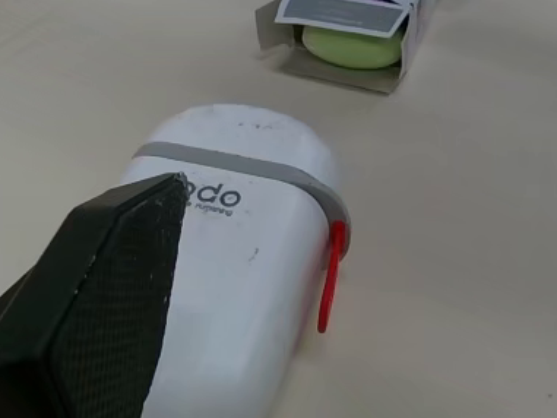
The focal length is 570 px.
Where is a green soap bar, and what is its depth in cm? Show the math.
Pixel: (353, 48)
Opposite edges: (305, 46), (399, 49)
Apparent span = sqrt((399 - 305)**2 + (49 - 46)**2) = 94 px
True span ~ 4.6 cm
Depth = focal length * true span / apparent span = 570 * 4.6 / 94 = 27.9 cm
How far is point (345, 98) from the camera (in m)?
0.273
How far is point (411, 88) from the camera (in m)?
0.280
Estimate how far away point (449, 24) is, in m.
0.326
